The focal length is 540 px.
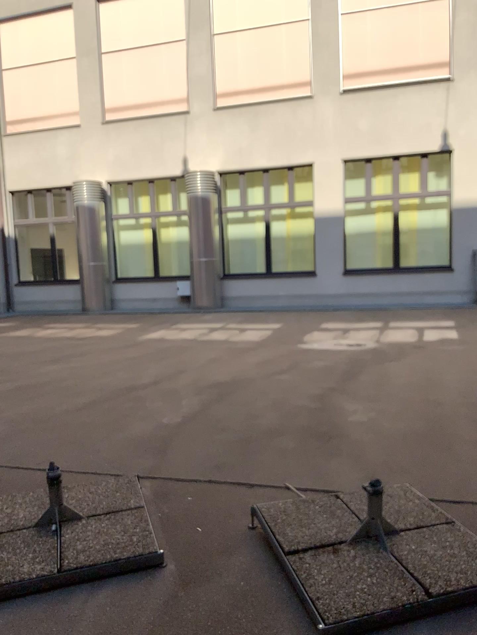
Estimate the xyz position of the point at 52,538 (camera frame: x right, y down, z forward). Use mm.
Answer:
(-835, 994, 2391)

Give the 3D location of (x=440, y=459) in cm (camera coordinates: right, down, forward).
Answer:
(125, 89, 334)

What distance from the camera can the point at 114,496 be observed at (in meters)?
2.74

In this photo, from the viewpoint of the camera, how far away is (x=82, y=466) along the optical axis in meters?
3.42

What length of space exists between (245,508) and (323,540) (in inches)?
22.5

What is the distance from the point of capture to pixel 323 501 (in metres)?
2.60

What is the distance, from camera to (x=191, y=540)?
2473 mm

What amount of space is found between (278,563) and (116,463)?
1534 millimetres

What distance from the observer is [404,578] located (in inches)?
79.9

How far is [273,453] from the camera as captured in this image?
3533mm

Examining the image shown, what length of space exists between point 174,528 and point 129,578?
0.37 metres

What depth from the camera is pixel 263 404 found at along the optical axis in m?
4.80

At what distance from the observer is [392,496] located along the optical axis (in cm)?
261

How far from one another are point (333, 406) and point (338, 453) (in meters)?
1.17

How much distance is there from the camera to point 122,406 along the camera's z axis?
4805 millimetres

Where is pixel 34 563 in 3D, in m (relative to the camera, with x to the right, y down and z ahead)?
(-0.86, 1.04, 2.25)
